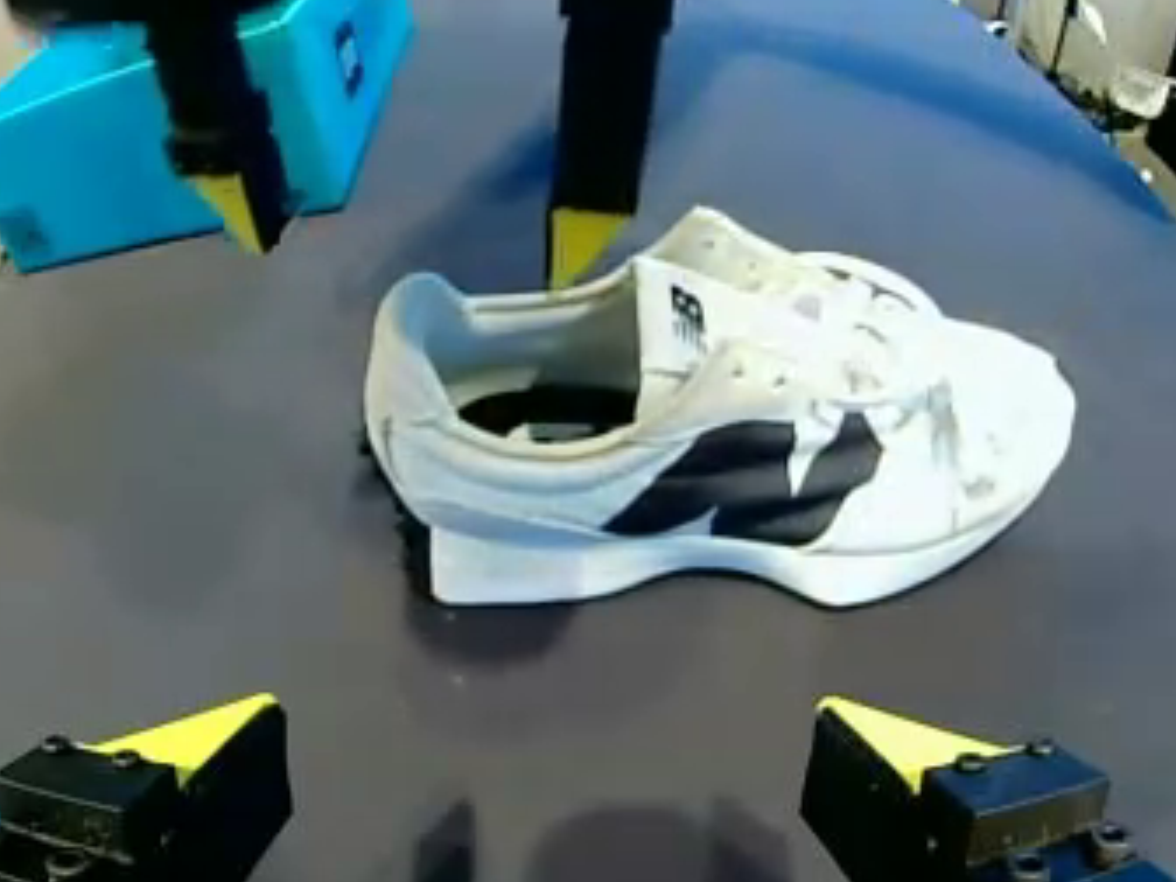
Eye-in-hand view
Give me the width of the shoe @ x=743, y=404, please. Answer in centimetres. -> 12.7
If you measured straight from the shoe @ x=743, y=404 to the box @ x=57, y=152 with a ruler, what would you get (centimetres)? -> 48.1
